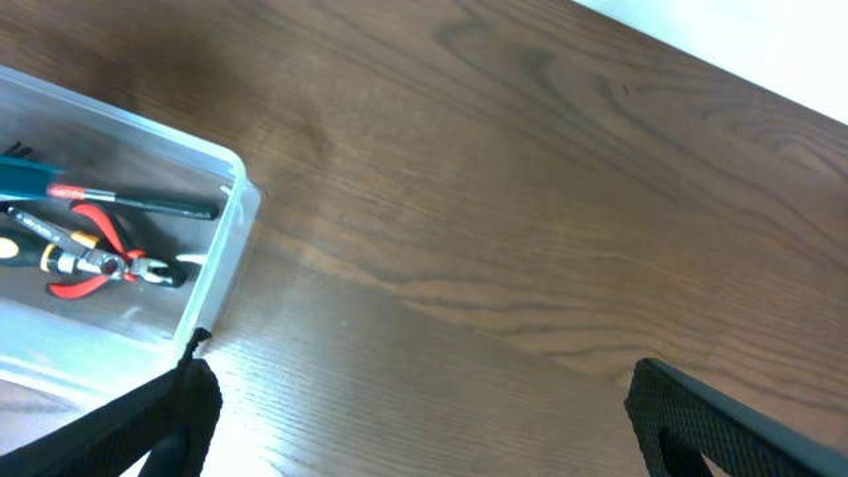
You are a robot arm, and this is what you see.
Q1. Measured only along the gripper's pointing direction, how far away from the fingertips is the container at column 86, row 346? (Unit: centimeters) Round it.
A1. 22 centimeters

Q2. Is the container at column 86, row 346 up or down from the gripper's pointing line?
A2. down

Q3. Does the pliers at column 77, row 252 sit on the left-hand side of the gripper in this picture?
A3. yes

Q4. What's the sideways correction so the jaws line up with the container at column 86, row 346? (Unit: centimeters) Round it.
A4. 29 centimeters left

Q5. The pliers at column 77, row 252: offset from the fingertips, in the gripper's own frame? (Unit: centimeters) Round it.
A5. 28 centimeters left, 8 centimeters down, 23 centimeters forward

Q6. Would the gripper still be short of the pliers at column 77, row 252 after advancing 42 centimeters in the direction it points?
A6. no

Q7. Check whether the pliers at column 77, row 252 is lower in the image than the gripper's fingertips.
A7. no

